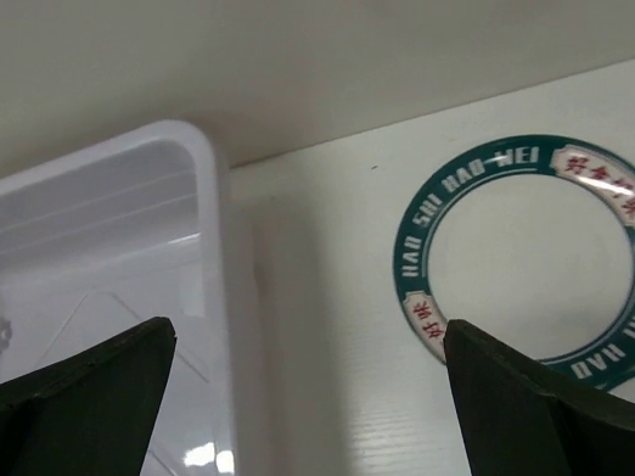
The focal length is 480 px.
Q1. How far should the hand move laterally to line up with the green-rimmed white plate at x=540, y=256? Report lengths in centimeters. A rough figure will do. Leave out the unit. Positive means left.
A1. -15

Q2. How far ahead along the tool axis is the green-rimmed white plate at x=540, y=256 from the TCP? Report lengths in centimeters. A rough figure will do. Leave out the unit.
A2. 14

